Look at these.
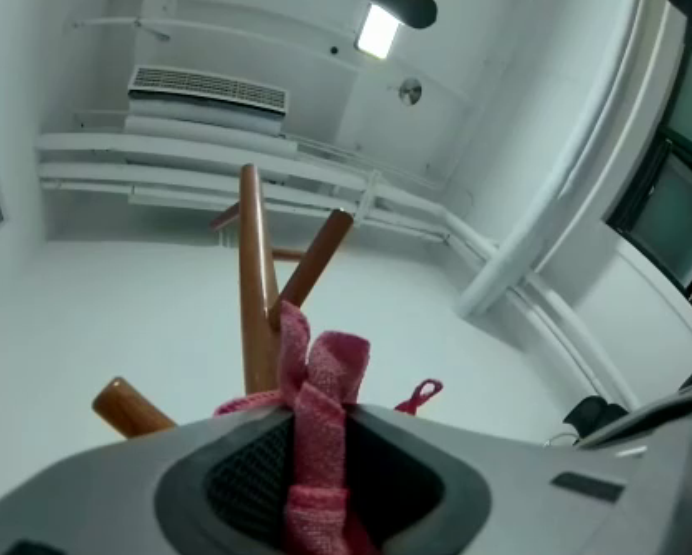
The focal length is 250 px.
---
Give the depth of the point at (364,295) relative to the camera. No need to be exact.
1381 millimetres

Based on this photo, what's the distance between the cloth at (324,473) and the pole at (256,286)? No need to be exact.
131 millimetres

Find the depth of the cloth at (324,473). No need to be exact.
87 millimetres

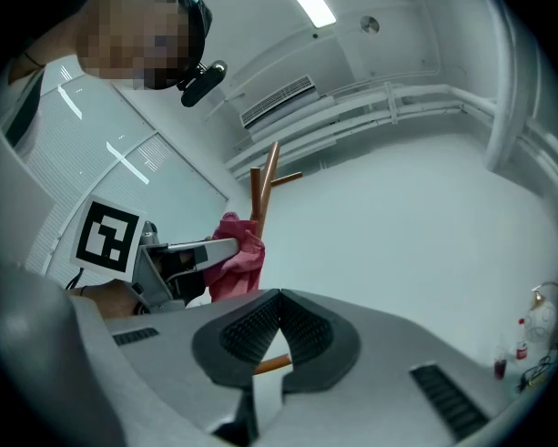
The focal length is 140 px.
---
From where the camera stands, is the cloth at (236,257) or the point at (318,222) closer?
the cloth at (236,257)

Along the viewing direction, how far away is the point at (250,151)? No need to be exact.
1278 millimetres

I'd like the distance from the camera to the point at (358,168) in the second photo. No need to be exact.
1042 millimetres

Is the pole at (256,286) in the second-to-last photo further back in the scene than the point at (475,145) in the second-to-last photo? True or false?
false

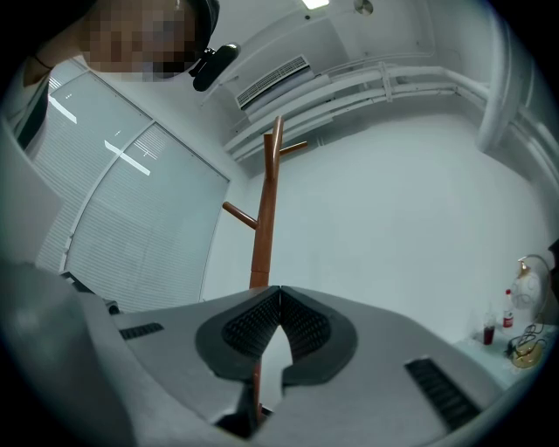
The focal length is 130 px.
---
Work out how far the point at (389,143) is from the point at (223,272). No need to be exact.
1797 millimetres

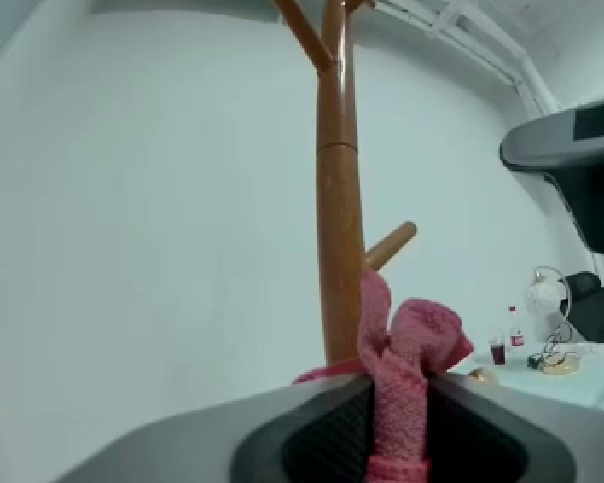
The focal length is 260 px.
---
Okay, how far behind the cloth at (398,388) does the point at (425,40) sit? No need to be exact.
1351 millimetres

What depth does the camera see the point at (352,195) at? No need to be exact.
166 millimetres

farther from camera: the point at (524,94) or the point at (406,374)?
the point at (524,94)

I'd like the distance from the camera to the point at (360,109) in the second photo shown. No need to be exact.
930 millimetres

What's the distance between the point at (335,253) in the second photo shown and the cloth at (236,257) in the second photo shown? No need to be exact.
763 millimetres

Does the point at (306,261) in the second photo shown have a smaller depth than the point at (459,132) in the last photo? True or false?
true

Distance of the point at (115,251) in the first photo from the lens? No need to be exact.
877 millimetres

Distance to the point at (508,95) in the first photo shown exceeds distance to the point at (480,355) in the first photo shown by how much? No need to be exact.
248 millimetres

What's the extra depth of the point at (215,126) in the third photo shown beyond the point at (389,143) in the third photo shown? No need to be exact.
461 millimetres

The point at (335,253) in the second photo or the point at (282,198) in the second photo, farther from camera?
the point at (282,198) in the second photo

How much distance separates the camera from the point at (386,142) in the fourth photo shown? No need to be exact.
1076 millimetres

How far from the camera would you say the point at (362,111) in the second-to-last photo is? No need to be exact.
1063 millimetres

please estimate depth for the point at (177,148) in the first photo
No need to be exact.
887 millimetres

